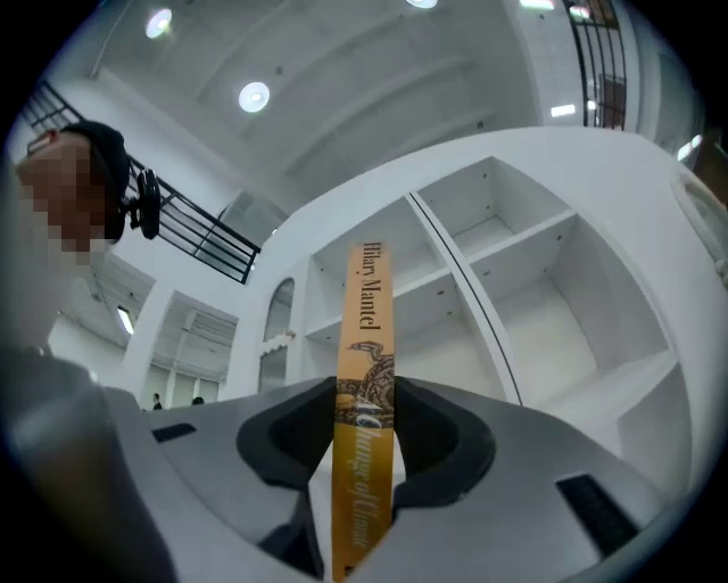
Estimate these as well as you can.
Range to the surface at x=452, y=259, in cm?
Approx. 30.6 cm.
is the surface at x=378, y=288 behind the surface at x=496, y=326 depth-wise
No.
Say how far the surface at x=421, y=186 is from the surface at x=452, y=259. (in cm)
Approx. 29.7 cm.
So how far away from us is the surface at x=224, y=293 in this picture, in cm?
Approx. 172.8 cm.
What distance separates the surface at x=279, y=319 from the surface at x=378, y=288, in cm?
Approx. 55.5 cm.
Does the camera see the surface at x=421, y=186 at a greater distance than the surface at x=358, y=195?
No.
